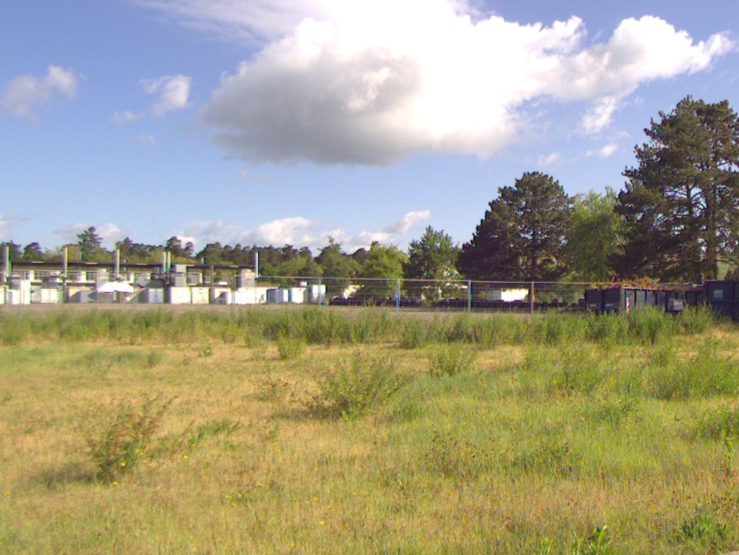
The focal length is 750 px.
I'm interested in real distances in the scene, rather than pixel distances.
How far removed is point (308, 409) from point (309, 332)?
10.7 metres

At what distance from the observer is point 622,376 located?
412 inches

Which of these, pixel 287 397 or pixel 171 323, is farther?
pixel 171 323

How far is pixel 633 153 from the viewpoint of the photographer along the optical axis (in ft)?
214

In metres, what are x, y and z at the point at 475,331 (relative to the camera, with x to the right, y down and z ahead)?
(2.56, 1.23, 17.78)

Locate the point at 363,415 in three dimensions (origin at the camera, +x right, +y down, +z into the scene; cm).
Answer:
(-6, 156, 889)

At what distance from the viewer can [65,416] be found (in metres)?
8.98

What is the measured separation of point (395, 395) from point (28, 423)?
157 inches

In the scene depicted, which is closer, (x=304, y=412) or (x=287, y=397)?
(x=304, y=412)

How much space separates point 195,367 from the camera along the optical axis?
13.9m

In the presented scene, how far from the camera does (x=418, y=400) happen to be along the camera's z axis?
9.03m

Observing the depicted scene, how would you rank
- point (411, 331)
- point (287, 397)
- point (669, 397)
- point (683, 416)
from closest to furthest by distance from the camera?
1. point (683, 416)
2. point (669, 397)
3. point (287, 397)
4. point (411, 331)

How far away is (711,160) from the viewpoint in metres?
66.1

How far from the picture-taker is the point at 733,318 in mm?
22535

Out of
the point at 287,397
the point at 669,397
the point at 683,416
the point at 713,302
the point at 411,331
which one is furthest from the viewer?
the point at 713,302

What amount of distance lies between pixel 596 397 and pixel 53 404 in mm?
6575

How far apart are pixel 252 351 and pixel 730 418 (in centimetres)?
1066

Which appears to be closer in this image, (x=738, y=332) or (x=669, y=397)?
(x=669, y=397)

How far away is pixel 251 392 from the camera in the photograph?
1059cm

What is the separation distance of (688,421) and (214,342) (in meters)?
13.6

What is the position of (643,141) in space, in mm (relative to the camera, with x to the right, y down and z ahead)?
(24409, -11700, 64693)

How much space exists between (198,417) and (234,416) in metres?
0.44

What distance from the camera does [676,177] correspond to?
62.5 m
